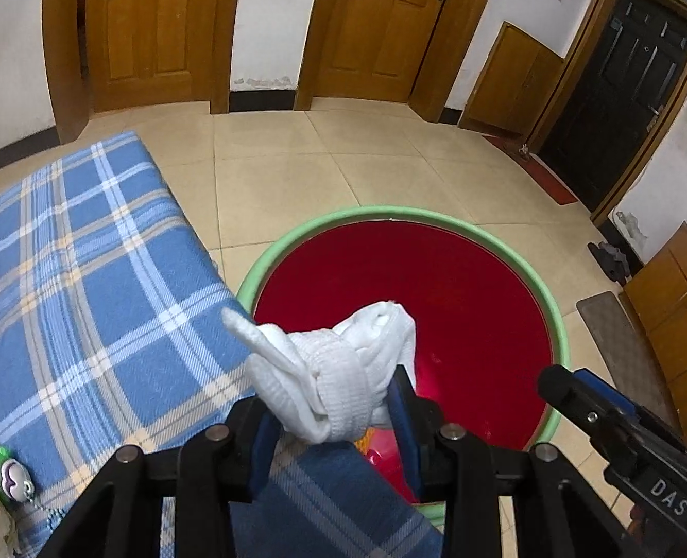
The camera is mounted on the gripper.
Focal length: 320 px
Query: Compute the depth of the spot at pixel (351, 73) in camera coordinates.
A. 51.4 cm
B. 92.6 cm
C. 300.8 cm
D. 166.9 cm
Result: D
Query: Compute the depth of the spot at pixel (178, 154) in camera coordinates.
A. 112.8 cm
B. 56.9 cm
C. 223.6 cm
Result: A
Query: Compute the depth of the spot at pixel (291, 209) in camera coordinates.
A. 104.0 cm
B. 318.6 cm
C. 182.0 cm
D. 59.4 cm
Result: A
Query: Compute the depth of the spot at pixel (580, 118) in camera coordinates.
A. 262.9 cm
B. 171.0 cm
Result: B
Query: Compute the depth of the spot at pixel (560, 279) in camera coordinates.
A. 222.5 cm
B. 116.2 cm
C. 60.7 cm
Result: B
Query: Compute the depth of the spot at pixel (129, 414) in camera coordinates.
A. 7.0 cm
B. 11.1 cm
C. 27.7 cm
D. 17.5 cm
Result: B
